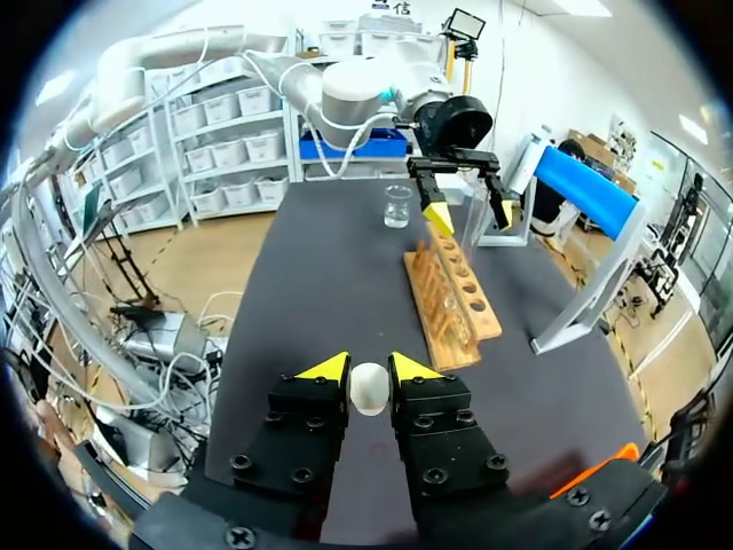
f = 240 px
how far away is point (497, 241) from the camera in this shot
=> 51.5 centimetres
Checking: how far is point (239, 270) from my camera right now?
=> 154.2 centimetres
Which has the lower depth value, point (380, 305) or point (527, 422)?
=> point (527, 422)
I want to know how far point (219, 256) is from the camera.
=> 165.4 centimetres
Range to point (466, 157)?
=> 27.0 centimetres
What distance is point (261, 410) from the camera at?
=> 24.5 centimetres
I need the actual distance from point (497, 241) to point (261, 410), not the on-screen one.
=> 57.0 centimetres
